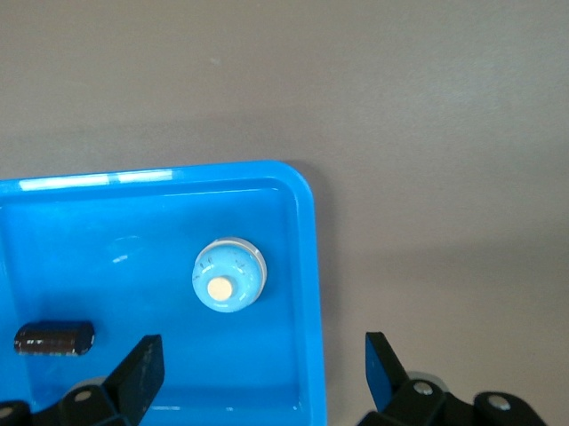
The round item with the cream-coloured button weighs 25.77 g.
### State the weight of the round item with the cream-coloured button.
25.77 g

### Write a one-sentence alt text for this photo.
A blue tray on a plain grey-brown surface holds a light blue dome and a dark cylinder, with black gripper fingers in front.

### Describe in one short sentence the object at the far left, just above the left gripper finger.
It is a small dark cylinder with pale printing, lying on its side.

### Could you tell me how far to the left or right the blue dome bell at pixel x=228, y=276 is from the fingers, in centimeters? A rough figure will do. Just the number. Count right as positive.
-3

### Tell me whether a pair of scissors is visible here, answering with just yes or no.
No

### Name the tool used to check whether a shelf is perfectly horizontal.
A spirit level

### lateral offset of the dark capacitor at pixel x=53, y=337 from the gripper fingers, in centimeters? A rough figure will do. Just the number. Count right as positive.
-20

